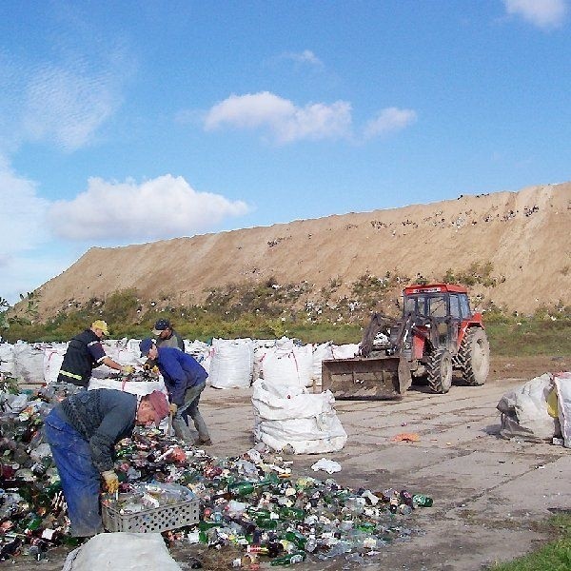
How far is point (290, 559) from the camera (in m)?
4.785
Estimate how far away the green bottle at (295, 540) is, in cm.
504.3
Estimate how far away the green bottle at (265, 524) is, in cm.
527.7
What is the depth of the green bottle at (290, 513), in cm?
550.0
